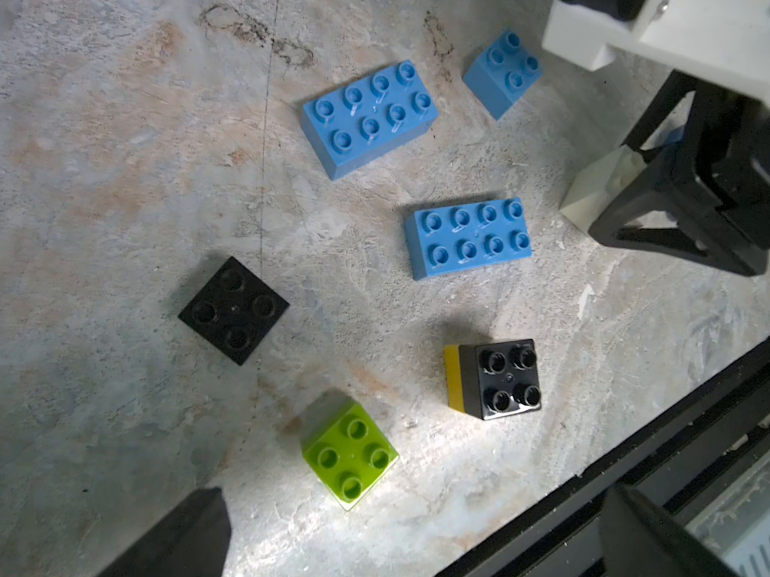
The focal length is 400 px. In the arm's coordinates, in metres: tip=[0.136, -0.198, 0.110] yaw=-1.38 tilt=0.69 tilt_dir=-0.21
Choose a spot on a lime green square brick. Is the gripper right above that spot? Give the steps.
Lime green square brick: pixel (350, 458)
Spot straight below the gripper: (355, 436)
Offset right in the image ≈ -0.001 m
Offset up in the image ≈ -0.009 m
Image right, in the arm's axes = (cos(yaw), sin(yaw)) = (cos(-1.38), sin(-1.38)) = (0.190, -0.982)
Image up, in the arm's axes = (-sin(yaw), cos(yaw)) = (0.982, 0.190)
Move = offset right * image right + offset up * image up = -0.001 * (0.190, -0.982) + (-0.009) * (0.982, 0.190) = (-0.009, -0.001) m
New position = tip + move = (0.136, -0.198) + (-0.009, -0.001) = (0.127, -0.199) m
Distance to move = sqrt((-0.009)^2 + (-0.001)^2) = 0.009 m
Lined up (within 0.02 m)? 0.009 < 0.02, so yes
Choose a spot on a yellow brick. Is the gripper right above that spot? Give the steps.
Yellow brick: pixel (455, 378)
Spot straight below the gripper: (355, 436)
Offset right in the image ≈ 0.053 m
Offset up in the image ≈ 0.020 m
Image right, in the arm's axes = (cos(yaw), sin(yaw)) = (cos(-1.38), sin(-1.38)) = (0.190, -0.982)
Image up, in the arm's axes = (-sin(yaw), cos(yaw)) = (0.982, 0.190)
Move = offset right * image right + offset up * image up = 0.053 * (0.190, -0.982) + 0.020 * (0.982, 0.190) = (0.030, -0.048) m
New position = tip + move = (0.136, -0.198) + (0.030, -0.048) = (0.166, -0.246) m
Distance to move = sqrt(0.030^2 + (-0.048)^2) = 0.057 m
Lined up (within 0.02 m)? 0.057 >= 0.02, so no
